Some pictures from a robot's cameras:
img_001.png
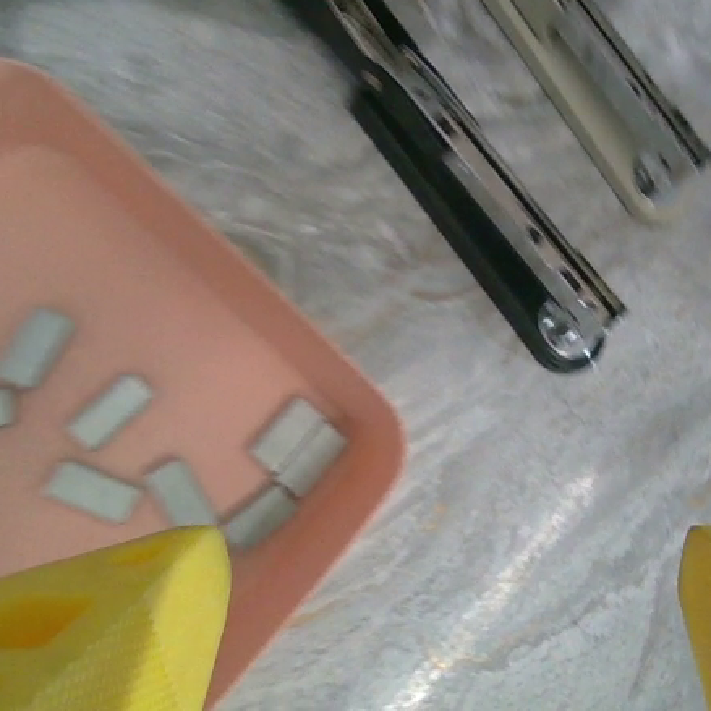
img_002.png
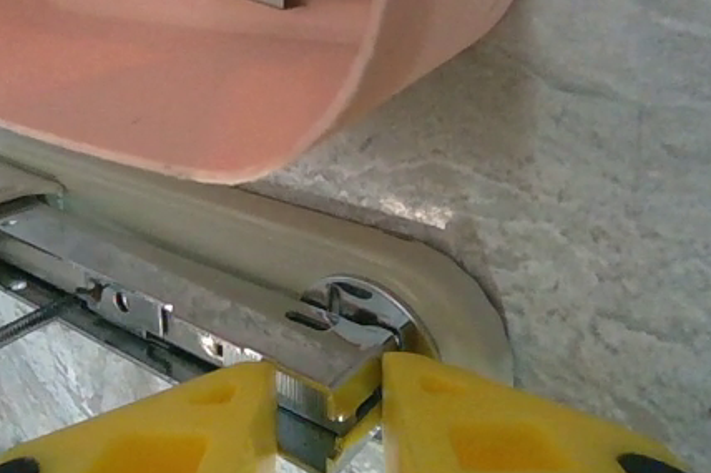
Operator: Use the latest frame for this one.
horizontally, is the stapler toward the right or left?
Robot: left
